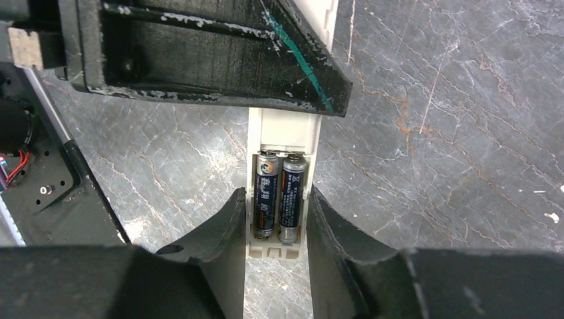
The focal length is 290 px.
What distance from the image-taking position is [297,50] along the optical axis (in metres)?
0.095

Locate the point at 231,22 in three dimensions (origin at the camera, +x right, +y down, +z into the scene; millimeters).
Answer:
(-15, -42, 88)

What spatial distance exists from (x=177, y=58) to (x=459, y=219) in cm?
25.6

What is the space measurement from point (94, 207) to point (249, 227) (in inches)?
11.38

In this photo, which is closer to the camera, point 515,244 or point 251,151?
point 251,151

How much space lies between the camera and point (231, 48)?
9.1 cm

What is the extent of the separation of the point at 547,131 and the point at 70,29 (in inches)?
12.34

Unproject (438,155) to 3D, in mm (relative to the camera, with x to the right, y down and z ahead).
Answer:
(137, -4, 248)

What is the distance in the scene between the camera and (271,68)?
0.315 ft

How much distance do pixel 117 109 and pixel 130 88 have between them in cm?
27.1

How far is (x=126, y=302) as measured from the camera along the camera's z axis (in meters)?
0.032

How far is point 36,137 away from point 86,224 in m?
0.115

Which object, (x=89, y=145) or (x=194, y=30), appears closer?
(x=194, y=30)

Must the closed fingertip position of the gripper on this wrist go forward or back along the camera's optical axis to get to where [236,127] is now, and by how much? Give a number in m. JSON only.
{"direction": "forward", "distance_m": 0.137}

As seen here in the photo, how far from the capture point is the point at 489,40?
240 millimetres

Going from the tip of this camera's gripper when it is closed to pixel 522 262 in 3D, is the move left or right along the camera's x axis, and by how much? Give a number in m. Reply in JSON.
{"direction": "right", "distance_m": 0.029}

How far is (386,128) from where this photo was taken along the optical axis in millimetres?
257

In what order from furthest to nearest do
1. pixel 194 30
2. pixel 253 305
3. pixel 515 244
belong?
pixel 253 305
pixel 515 244
pixel 194 30

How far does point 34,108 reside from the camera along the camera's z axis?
1.071 ft

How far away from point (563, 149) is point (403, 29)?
0.529ft

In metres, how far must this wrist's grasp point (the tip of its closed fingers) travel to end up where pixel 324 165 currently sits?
0.127

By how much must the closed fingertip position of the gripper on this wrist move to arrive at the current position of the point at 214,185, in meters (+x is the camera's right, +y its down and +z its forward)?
(-0.065, 0.008, 0.142)

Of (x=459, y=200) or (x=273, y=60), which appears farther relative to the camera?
(x=459, y=200)

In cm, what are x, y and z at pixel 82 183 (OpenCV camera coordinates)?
(-22.4, 2.7, 32.2)

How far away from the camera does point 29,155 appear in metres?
0.323

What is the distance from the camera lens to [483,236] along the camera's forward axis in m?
0.240

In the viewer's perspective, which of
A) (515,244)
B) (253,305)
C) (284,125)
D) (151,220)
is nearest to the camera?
(284,125)
